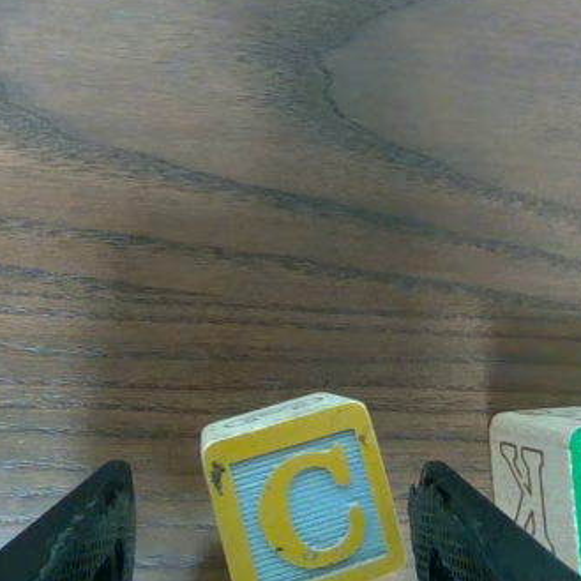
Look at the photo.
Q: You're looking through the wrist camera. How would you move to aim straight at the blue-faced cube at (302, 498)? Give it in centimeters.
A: right: 0.7 centimetres; down: 0.0 centimetres
